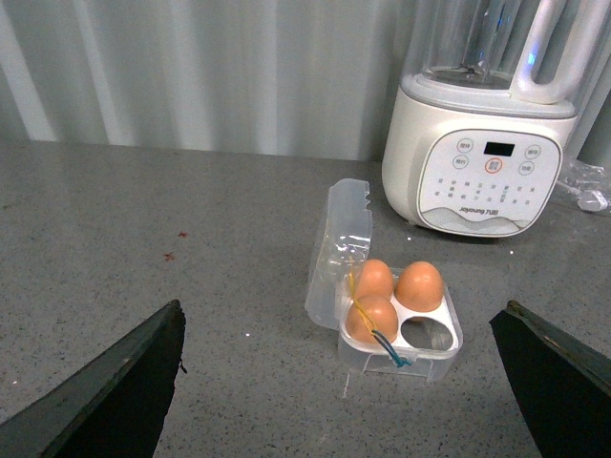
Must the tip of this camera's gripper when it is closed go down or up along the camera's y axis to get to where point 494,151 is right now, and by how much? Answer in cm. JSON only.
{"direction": "up", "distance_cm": 11.2}

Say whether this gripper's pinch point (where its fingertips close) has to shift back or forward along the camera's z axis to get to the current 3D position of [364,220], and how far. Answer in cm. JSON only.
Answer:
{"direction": "forward", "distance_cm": 14.5}

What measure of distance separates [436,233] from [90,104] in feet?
2.10

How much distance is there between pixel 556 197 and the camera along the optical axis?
0.62 metres

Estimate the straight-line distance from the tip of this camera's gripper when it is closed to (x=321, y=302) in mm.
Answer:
186

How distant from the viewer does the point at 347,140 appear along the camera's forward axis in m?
0.69

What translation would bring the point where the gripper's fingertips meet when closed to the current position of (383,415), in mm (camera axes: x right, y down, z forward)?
(48, 112, 177)

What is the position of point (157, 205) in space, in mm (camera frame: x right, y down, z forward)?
(-210, -41, 539)

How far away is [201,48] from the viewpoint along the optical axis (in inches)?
24.78

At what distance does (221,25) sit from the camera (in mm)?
611

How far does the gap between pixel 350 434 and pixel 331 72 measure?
0.56m

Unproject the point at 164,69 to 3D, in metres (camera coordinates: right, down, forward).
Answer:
(-0.241, -0.284, 0.648)

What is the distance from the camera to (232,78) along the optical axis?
65.1 centimetres

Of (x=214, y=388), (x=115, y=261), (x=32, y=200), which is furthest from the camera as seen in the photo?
(x=32, y=200)

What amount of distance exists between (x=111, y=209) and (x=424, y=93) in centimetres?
43.3

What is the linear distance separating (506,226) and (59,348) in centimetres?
48.1

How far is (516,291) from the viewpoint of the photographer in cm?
41.6

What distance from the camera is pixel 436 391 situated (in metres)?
0.30

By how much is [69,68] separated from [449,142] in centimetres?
64.6

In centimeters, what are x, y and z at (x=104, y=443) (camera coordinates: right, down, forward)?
(-3.5, 3.7, 6.6)

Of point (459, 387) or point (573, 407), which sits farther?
point (459, 387)

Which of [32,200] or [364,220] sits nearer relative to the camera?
[364,220]

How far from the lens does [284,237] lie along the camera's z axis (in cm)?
48.0

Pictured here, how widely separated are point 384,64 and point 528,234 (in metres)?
0.35

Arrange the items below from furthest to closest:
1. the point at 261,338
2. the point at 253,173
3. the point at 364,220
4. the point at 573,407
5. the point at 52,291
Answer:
the point at 253,173 > the point at 52,291 > the point at 261,338 > the point at 364,220 > the point at 573,407

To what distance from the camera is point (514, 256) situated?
0.47 meters

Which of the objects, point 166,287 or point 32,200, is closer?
point 166,287
